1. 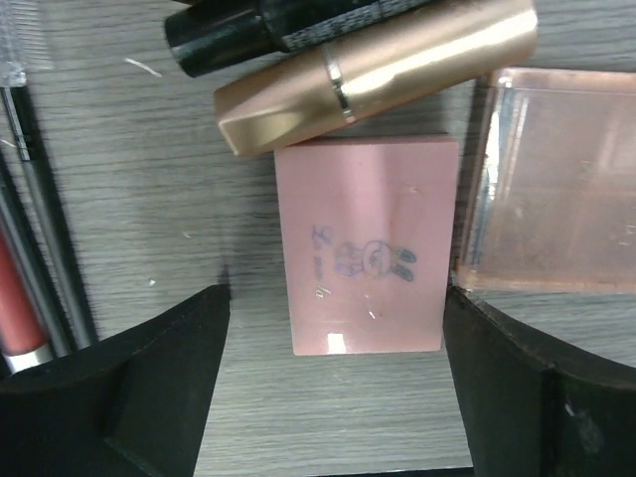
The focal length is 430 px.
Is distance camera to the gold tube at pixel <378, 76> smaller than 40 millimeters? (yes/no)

no

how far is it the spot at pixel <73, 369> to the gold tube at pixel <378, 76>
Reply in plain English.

distance from the spot at pixel <73, 369> to the gold tube at pixel <378, 76> is roughly 88 millimeters

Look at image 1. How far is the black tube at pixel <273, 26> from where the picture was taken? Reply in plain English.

Looking through the camera, the black tube at pixel <273, 26> is about 100 millimeters away.

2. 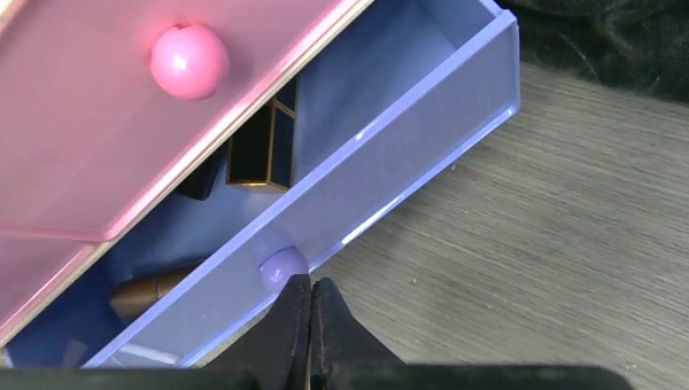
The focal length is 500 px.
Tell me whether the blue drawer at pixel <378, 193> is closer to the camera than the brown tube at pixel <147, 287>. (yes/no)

yes

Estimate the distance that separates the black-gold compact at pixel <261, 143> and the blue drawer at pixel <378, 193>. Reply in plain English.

From the black-gold compact at pixel <261, 143> to the blue drawer at pixel <378, 193> it is 56 millimeters.

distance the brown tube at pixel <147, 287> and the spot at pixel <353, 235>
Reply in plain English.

As the crow flies, the brown tube at pixel <147, 287> to the spot at pixel <353, 235> is 97 millimeters.

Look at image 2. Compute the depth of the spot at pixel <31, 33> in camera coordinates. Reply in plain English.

The z-distance from the camera to the spot at pixel <31, 33> is 100 millimeters.

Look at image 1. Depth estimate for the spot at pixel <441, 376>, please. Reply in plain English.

Relative to the camera, the spot at pixel <441, 376> sits at a depth of 167 millimeters.

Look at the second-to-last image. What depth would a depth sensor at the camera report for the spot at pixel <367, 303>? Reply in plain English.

Seen from the camera, the spot at pixel <367, 303> lies at a depth of 133 millimeters.

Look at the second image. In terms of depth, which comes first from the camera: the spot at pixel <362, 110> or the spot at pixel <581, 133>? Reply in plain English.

Weighing the spot at pixel <362, 110> against the spot at pixel <581, 133> for camera distance, the nearer is the spot at pixel <362, 110>.

